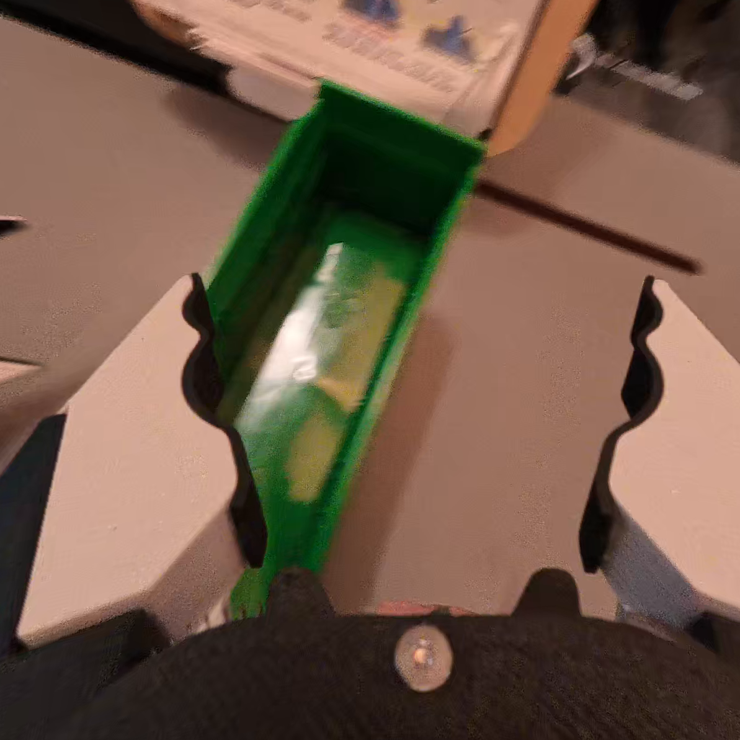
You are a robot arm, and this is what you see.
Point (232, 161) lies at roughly 0.469m from the camera.
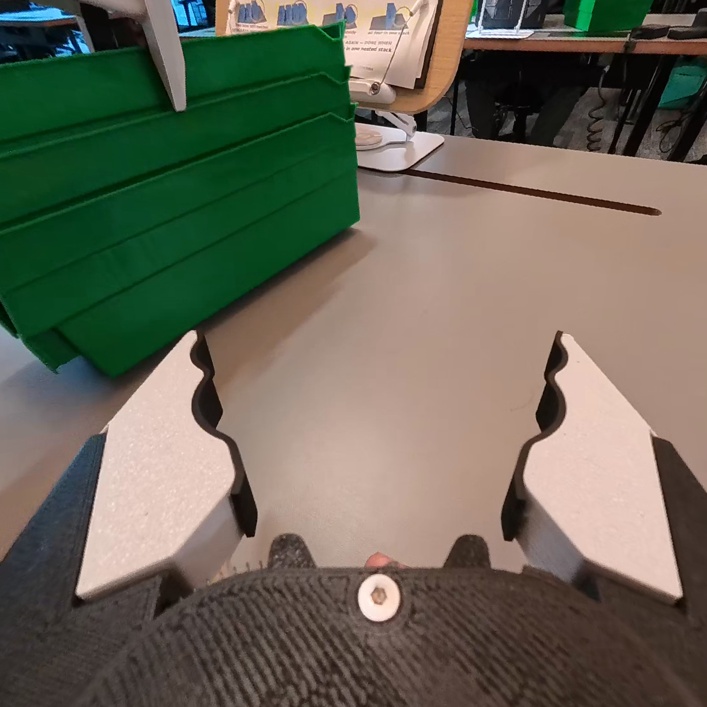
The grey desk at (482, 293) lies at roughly 0.296m from the camera.
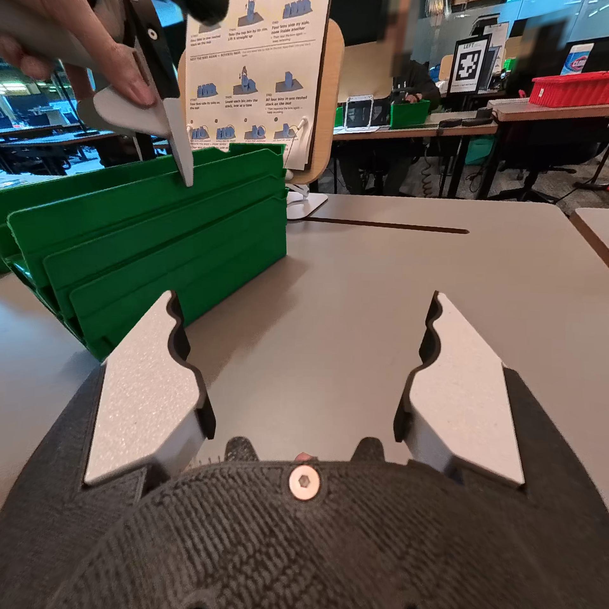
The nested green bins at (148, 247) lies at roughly 0.236m from the camera.
